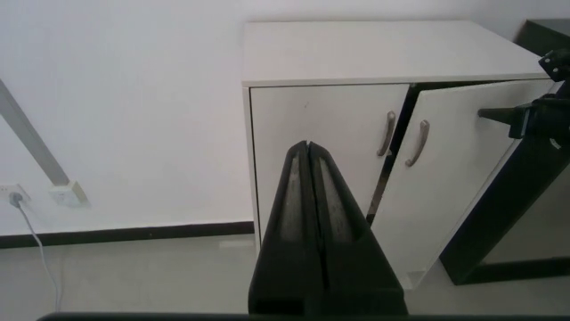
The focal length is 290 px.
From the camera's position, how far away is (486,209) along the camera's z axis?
0.83 metres

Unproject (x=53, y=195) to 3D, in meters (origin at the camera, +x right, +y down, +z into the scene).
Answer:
(-0.707, 0.095, 0.894)

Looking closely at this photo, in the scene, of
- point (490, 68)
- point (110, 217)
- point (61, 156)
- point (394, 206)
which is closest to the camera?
point (490, 68)

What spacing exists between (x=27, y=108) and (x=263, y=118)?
2.184 feet

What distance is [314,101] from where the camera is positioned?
1.471 ft

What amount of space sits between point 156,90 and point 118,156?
259 millimetres

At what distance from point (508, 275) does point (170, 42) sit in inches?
52.07

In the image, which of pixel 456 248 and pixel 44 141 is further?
pixel 456 248

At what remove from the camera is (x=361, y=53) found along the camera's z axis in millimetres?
507

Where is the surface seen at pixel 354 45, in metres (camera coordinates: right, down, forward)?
(0.129, -0.220, 0.537)

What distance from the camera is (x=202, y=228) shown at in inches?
42.54

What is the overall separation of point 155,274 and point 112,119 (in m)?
0.56

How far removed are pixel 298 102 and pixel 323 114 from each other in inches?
1.89

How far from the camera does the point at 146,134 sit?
0.80 metres

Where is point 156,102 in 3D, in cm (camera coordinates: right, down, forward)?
(-32.4, -15.7, 74.1)

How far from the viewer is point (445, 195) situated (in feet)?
2.14

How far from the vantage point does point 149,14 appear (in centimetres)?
61.1

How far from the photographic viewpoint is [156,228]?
1061mm

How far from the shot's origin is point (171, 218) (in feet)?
3.42

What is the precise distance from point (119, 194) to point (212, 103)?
1.544 feet

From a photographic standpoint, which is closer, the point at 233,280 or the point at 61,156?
the point at 61,156

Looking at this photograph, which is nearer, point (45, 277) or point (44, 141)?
point (44, 141)

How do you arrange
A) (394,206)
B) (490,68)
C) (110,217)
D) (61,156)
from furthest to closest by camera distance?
1. (110,217)
2. (61,156)
3. (394,206)
4. (490,68)
